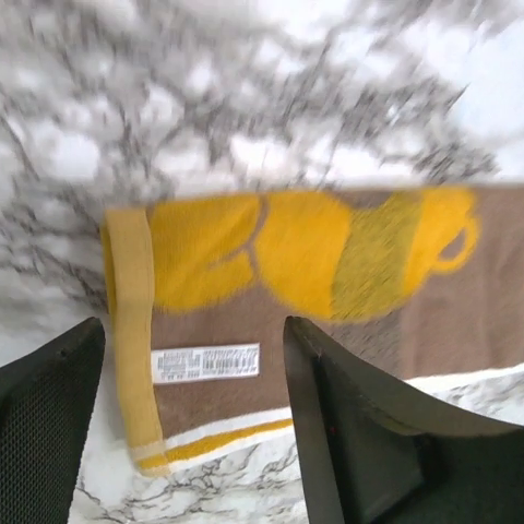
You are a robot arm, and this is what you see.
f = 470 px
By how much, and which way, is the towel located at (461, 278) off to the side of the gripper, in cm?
15.6 centimetres to the right
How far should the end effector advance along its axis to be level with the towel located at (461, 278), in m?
Approx. 0.093 metres
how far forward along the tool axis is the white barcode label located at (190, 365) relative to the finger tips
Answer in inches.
Approx. 1.0 inches
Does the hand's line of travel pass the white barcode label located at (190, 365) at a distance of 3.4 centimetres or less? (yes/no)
No
